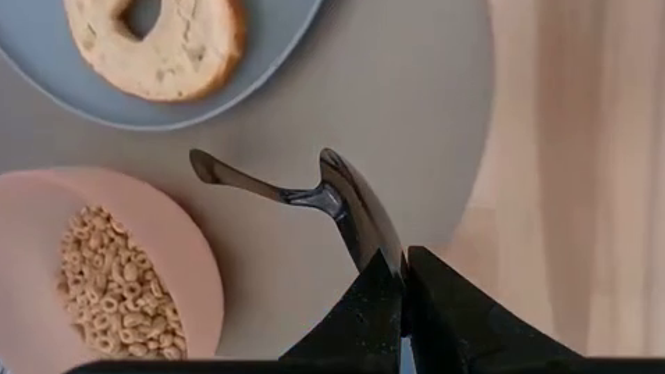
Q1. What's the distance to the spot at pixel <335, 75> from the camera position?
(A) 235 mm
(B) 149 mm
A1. A

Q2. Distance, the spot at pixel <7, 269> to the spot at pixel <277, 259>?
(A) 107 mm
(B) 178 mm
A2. B

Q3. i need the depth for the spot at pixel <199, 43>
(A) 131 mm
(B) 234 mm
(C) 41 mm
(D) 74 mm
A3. B

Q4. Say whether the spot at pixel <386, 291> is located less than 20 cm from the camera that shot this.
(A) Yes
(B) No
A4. A

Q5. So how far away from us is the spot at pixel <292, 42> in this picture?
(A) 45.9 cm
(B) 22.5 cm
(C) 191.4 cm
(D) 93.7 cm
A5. B

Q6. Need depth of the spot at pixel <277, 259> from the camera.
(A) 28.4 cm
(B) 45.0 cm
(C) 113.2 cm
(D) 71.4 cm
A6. A

